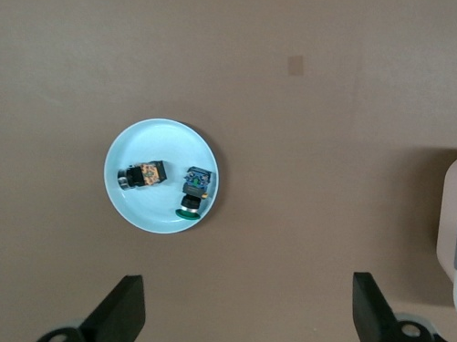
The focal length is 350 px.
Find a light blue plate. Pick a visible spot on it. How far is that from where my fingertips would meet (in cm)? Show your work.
Where the fingertips would meet: pixel (250, 280), depth ≈ 16.4 cm
Light blue plate: pixel (167, 140), depth ≈ 56.8 cm
Ahead = object depth - fingertip depth = 56.8 - 16.4 = 40.4 cm
Right of the fingertips ≈ -15.9 cm
Down from the fingertips ≈ -7.2 cm
Straight-line distance = √(ahead² + right² + down²) = √(40.4² + (-15.9)² + (-7.2)²) = 44.0 cm
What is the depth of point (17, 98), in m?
0.579
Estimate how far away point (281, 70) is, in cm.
54.5
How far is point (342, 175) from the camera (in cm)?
55.6
